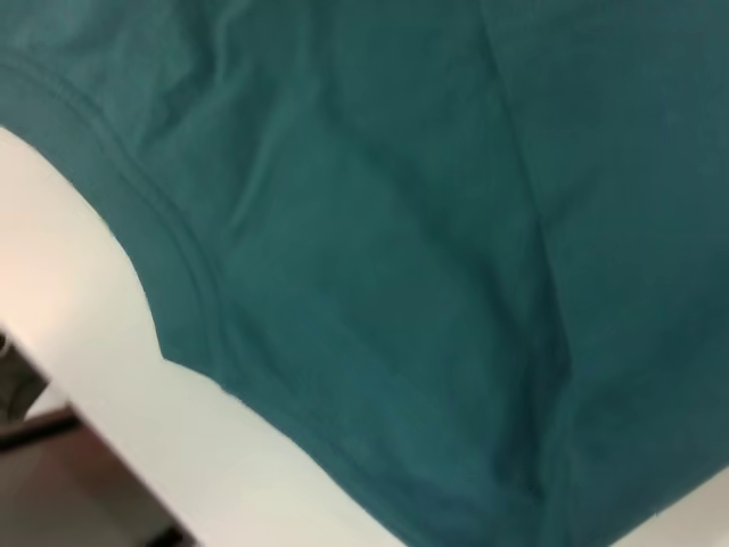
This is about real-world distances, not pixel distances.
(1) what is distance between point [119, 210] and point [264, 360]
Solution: 0.07 m
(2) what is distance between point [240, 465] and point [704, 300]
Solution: 0.16 m
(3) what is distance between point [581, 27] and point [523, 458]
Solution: 0.13 m
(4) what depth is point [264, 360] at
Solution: 0.23 m
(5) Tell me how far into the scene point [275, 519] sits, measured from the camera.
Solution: 0.24 m
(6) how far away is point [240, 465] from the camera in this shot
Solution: 0.24 m
